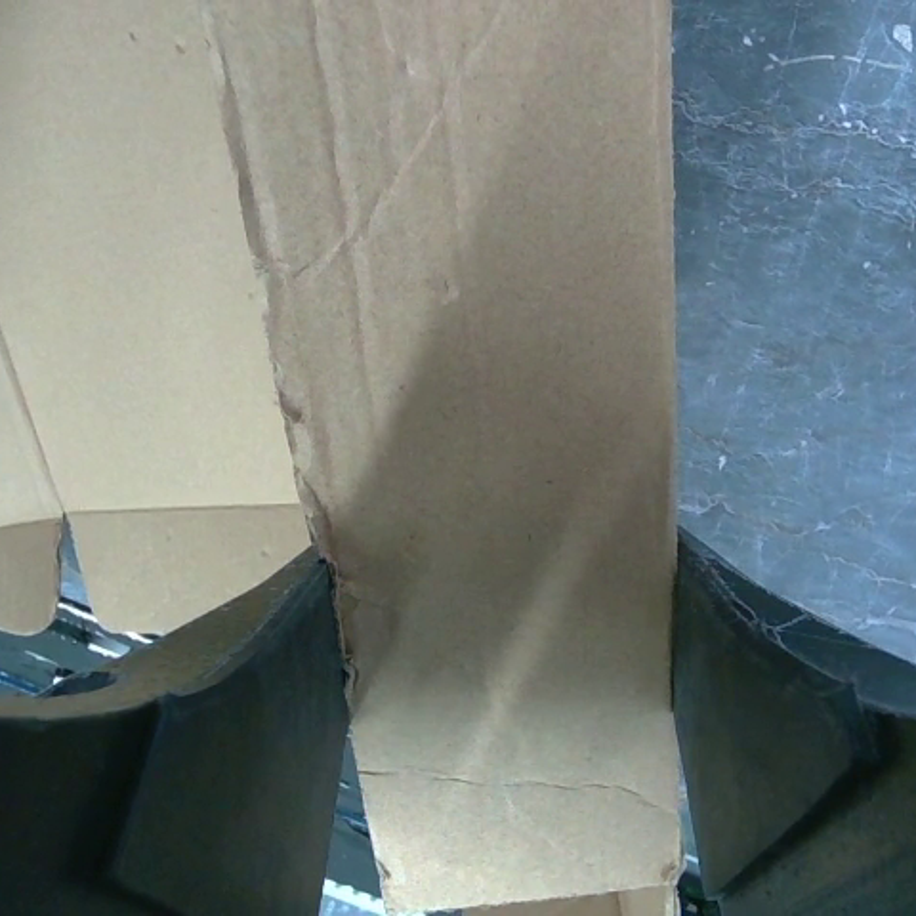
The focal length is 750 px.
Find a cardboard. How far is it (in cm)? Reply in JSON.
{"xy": [455, 163], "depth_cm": 10.0}
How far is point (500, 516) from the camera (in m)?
0.118
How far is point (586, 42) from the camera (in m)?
0.095
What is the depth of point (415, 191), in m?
0.101
